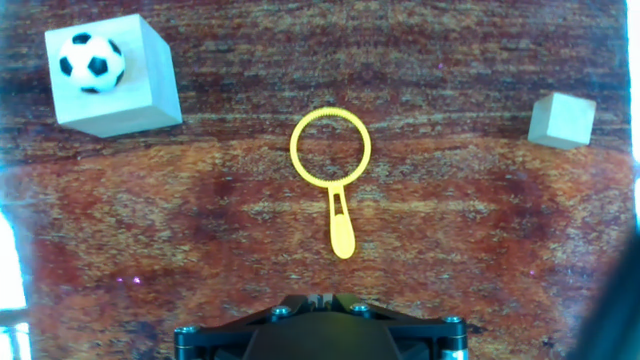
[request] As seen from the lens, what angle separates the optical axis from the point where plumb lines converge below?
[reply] 4°
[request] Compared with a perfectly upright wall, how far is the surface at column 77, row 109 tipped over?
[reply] 80°
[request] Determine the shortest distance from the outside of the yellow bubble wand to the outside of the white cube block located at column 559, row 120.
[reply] 11.5cm
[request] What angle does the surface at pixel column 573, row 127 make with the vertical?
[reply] 87°
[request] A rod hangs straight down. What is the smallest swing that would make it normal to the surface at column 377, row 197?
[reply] 0°
